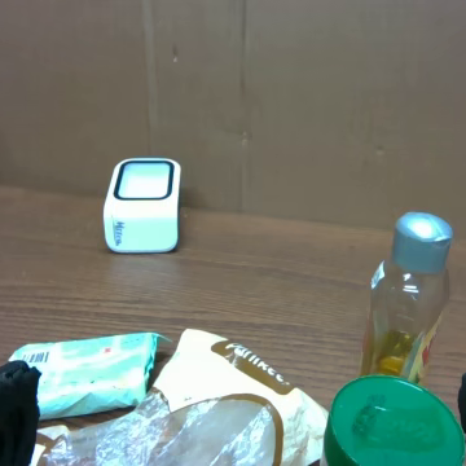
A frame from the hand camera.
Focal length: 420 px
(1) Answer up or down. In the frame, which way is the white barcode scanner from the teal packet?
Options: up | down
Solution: up
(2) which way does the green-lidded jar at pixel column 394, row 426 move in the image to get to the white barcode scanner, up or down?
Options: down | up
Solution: up
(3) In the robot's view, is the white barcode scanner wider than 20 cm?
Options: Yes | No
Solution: No
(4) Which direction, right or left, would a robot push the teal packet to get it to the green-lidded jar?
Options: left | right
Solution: right
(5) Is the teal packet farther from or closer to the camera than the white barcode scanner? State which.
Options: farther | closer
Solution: closer
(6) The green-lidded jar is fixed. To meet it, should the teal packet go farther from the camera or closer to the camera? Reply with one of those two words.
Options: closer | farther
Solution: closer
